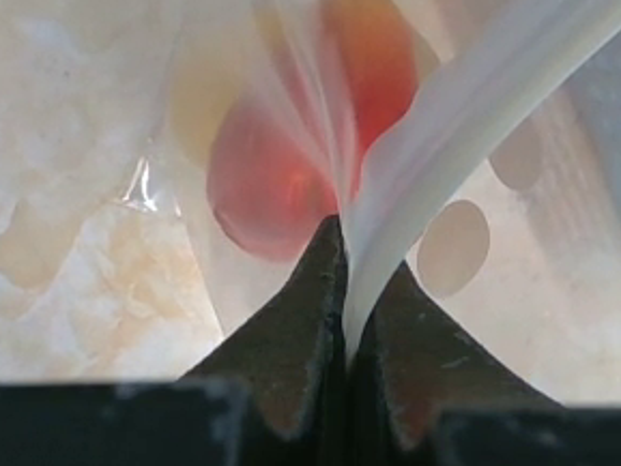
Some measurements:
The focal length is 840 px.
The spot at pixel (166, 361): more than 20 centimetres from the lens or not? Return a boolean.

True

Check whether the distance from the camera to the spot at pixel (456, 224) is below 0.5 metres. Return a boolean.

True

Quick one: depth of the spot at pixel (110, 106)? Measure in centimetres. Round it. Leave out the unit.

31

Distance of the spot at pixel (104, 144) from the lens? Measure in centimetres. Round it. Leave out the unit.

31

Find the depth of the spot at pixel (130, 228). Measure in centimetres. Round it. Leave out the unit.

32

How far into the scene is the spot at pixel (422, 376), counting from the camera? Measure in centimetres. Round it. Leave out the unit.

9

